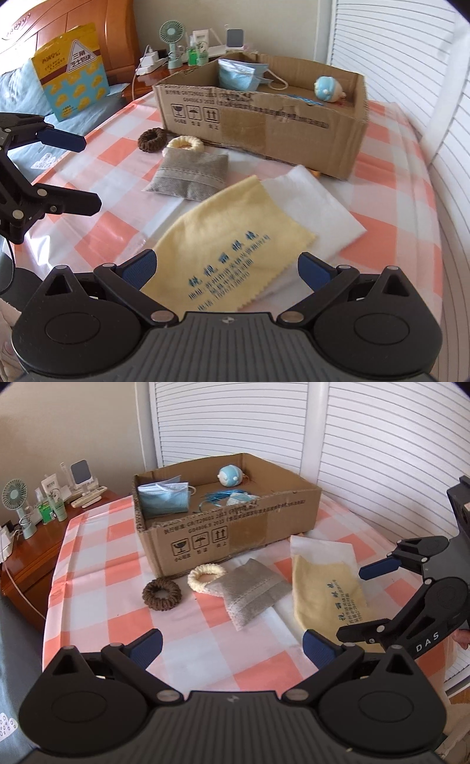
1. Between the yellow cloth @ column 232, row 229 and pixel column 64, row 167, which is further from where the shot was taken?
I think pixel column 64, row 167.
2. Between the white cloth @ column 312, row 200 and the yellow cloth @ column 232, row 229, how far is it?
~8.3 cm
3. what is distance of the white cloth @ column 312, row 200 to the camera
Maybe 20.2 cm.
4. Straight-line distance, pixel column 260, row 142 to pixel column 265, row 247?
It's about 12.1 cm.
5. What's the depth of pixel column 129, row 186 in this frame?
Depth: 23.5 cm.
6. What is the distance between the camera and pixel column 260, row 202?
It's 19.7 cm away.
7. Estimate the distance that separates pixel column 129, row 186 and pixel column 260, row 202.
About 14.9 cm, straight-line.
